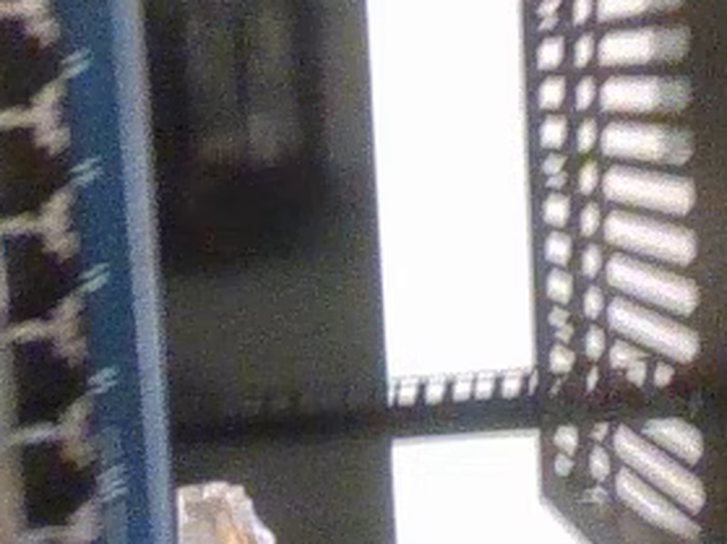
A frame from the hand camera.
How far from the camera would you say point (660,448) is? Maybe 49.4cm.
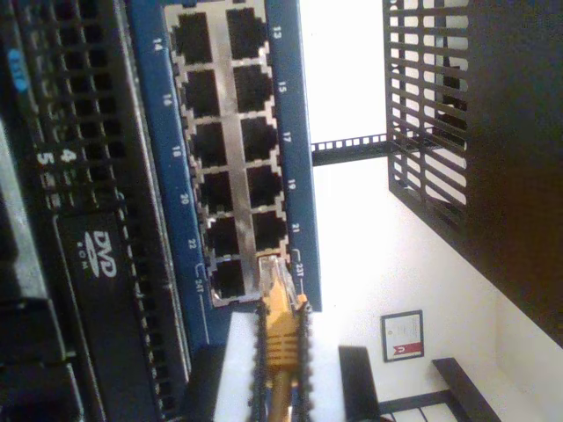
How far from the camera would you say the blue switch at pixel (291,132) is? Maybe 15.0cm.
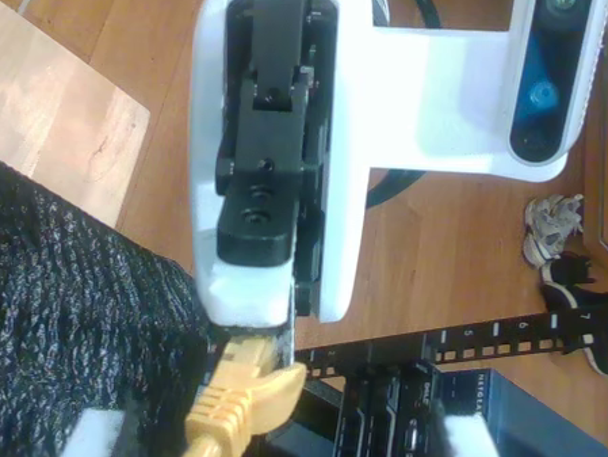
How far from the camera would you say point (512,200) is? Maybe 299.7cm.
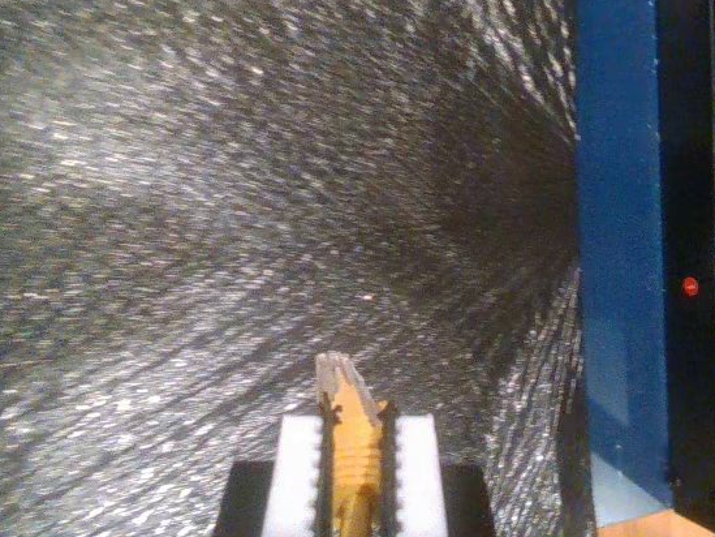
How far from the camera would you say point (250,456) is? Maybe 22.5cm.
